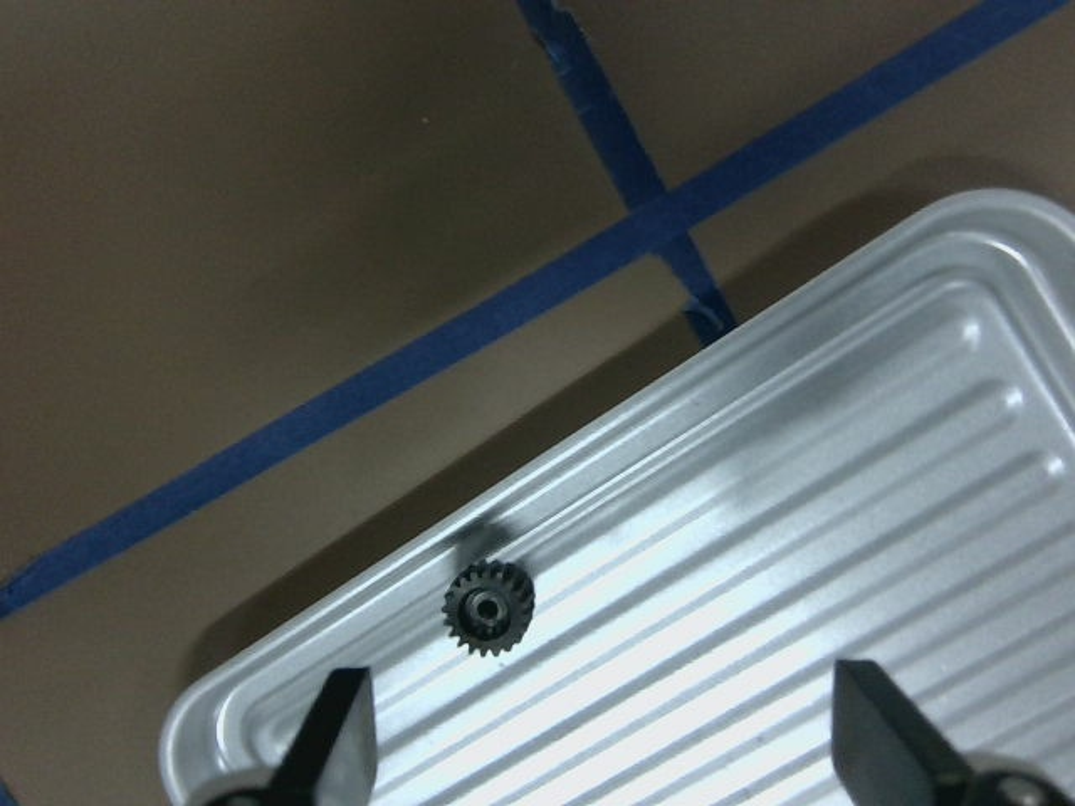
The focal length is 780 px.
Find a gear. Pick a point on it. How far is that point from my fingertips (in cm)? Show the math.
Where the fingertips would meet: at (598, 684), depth ≈ 16.0 cm
Gear: at (487, 608), depth ≈ 19.2 cm
Forward = object depth − fingertip depth = 19.2 − 16.0 = 3.2 cm
Right of the fingertips ≈ -2.5 cm
Down from the fingertips ≈ -0.7 cm
Distance = √(forward² + right² + down²) = √(3.2² + (-2.5)² + (-0.7)²) = 4.1 cm
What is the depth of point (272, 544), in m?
0.205
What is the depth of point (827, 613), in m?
0.194
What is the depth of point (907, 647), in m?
0.194
